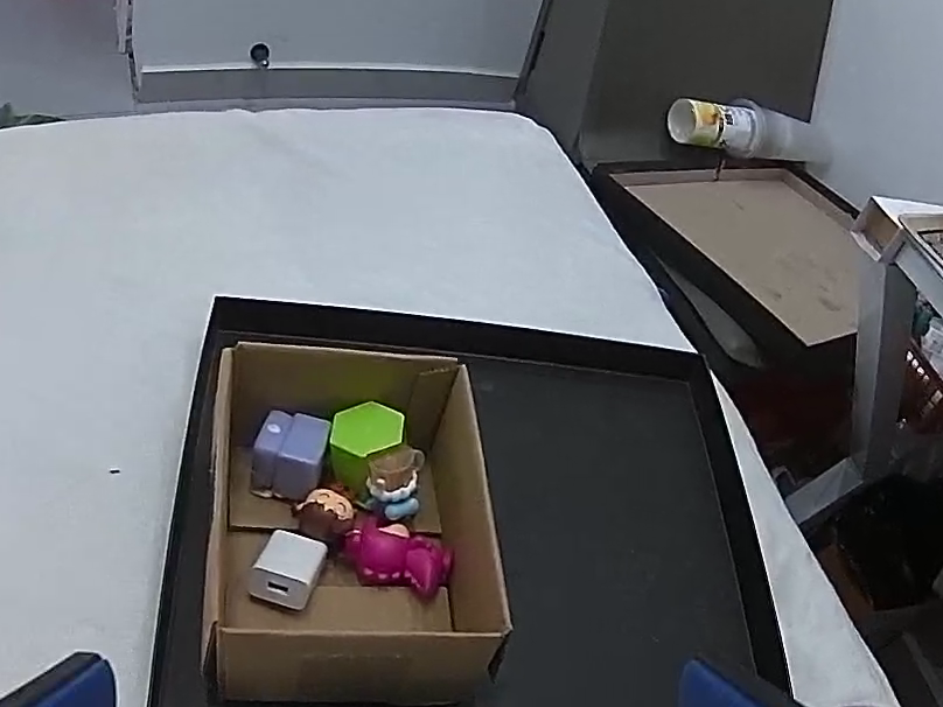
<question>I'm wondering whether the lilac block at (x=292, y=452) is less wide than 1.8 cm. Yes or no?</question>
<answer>no</answer>
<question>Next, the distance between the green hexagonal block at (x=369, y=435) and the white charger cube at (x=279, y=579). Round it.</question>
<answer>The green hexagonal block at (x=369, y=435) and the white charger cube at (x=279, y=579) are 10 cm apart.</answer>
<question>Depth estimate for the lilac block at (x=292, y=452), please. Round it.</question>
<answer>The distance between the lens and the lilac block at (x=292, y=452) is 51 cm.</answer>
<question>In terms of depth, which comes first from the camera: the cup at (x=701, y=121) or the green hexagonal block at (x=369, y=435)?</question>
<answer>Of the cup at (x=701, y=121) and the green hexagonal block at (x=369, y=435), the camera is closer to the green hexagonal block.</answer>
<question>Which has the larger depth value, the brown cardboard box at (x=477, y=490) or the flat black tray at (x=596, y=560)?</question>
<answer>Ranking the brown cardboard box at (x=477, y=490) and the flat black tray at (x=596, y=560) by depth, the farther comes out as the flat black tray.</answer>
